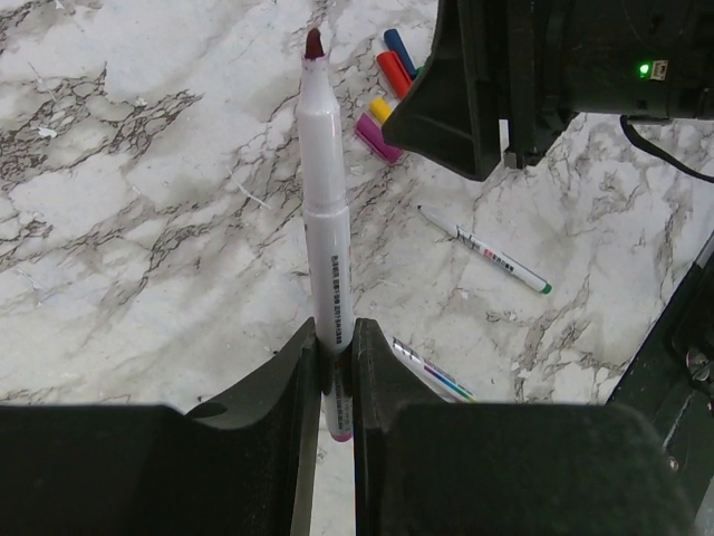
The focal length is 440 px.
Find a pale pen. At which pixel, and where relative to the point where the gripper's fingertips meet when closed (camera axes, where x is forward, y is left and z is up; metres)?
(324,212), offset (-0.058, 0.000, 0.031)

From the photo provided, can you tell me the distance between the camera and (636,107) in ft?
0.554

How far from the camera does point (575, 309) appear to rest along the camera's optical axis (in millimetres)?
369

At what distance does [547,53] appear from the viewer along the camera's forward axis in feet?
0.564

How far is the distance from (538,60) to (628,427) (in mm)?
177

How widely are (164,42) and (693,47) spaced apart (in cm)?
29.1

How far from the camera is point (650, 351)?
392 mm

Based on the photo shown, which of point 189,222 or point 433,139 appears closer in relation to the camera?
point 433,139

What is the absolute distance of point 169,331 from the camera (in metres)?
0.252

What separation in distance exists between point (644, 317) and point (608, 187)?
0.127 m

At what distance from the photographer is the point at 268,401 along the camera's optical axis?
79mm

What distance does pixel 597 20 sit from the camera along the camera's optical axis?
159 mm

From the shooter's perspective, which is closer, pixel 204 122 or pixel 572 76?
pixel 572 76

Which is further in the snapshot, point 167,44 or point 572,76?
point 167,44

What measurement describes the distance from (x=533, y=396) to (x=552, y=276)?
0.102 metres

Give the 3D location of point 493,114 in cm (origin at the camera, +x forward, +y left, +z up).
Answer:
(20.5, -6.2, 7.5)

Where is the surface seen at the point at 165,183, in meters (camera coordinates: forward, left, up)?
(0.268, 0.121, 0.056)

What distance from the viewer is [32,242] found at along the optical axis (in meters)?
0.236
